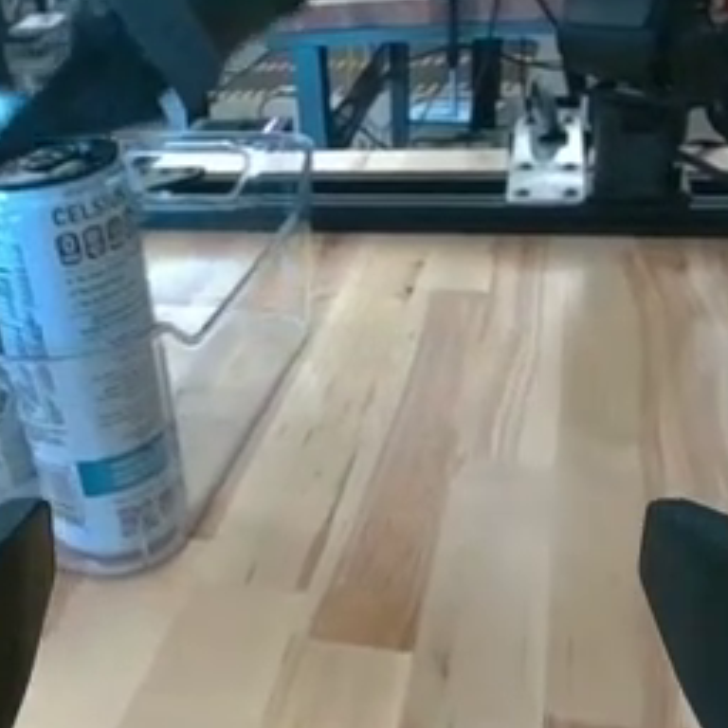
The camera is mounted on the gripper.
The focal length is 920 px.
<question>Give me the width of the can seen at [52, 203], please. Measure in cm. Roughly is fine. Spell it out.</question>
<answer>Five centimetres</answer>
<question>Estimate the actual length of the can seen at [52, 203]. Measure in cm. Roughly is fine. Spell it out.</question>
<answer>Sixteen centimetres</answer>
<question>Range to the can seen at [52, 203] in cm? Roughly is fine. Spell it out.</question>
<answer>Thirty centimetres</answer>
